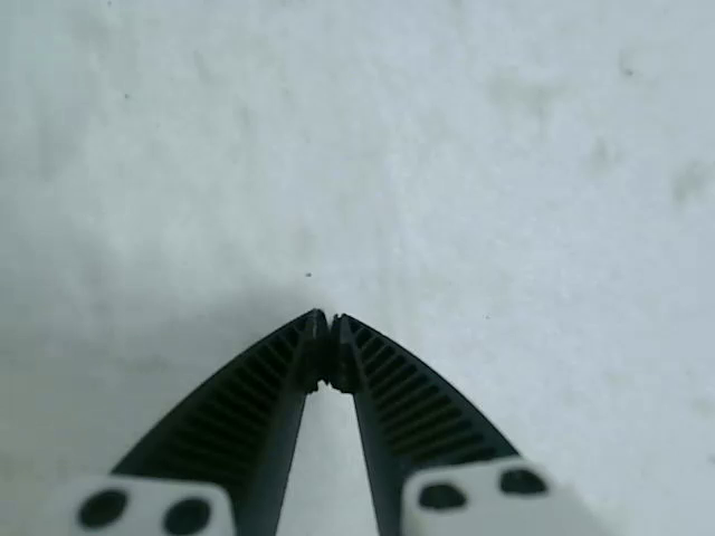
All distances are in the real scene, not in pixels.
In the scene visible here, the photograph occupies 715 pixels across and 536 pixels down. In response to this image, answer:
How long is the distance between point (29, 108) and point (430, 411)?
0.374 feet

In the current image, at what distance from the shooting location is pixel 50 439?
0.120 meters

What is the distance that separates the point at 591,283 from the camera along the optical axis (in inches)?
5.73

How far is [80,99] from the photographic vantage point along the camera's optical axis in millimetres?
123

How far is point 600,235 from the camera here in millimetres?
146

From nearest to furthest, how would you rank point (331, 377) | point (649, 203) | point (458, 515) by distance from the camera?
point (458, 515) → point (331, 377) → point (649, 203)

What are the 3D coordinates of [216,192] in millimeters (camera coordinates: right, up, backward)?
(-34, 17, -128)

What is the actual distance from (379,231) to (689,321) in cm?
9.8

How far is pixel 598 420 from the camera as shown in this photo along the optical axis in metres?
0.145

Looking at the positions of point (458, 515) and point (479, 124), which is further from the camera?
point (479, 124)

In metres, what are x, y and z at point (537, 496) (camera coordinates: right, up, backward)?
(0.027, -0.034, -0.074)

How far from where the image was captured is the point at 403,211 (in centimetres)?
13.6

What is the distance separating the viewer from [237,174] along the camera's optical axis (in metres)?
0.129

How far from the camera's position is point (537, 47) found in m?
0.144

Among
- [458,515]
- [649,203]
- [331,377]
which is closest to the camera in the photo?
[458,515]

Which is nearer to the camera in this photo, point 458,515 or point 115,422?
point 458,515

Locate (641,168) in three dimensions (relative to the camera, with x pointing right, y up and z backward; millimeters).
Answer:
(85, 27, -149)

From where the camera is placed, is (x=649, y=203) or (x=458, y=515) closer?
(x=458, y=515)

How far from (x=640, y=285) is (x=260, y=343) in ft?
0.364

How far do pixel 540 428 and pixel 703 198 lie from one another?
8.5cm

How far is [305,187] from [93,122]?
5.3 centimetres

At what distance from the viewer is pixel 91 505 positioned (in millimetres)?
71

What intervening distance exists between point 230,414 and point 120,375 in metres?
0.046
